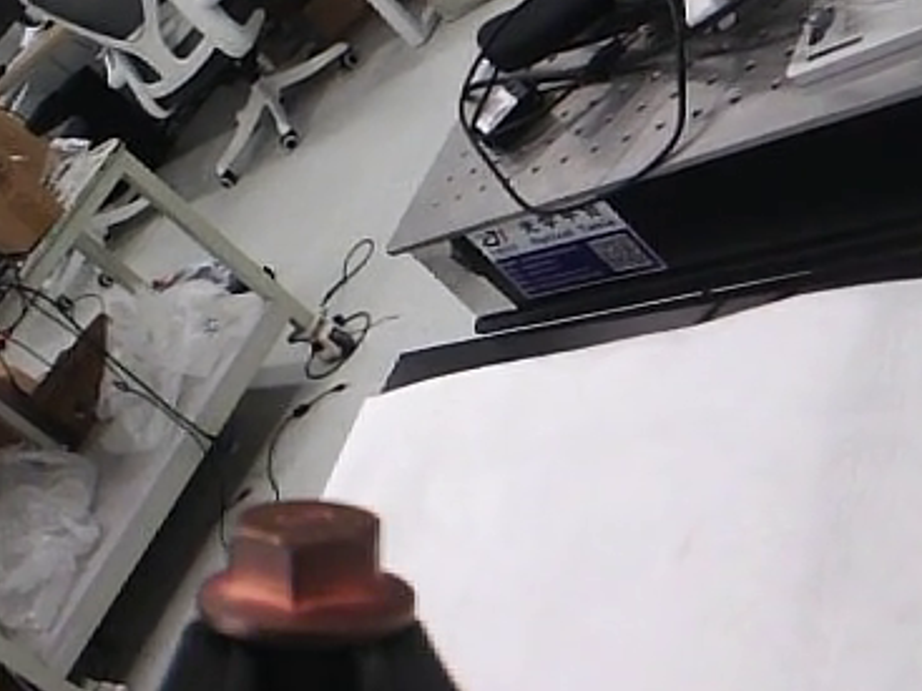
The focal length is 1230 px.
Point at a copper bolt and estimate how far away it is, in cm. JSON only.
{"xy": [305, 581], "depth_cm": 10.6}
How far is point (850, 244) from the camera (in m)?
0.613
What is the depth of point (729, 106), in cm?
65.2
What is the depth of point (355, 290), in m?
2.885
